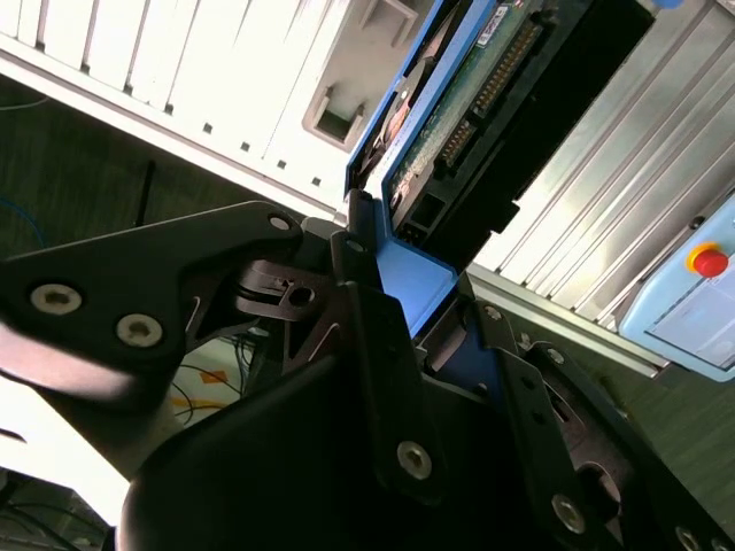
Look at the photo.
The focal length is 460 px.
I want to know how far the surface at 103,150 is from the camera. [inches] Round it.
50 in, roughly.
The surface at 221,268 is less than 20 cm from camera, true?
yes
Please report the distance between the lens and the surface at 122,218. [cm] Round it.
It's 139 cm away.
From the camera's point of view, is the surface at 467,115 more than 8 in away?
no
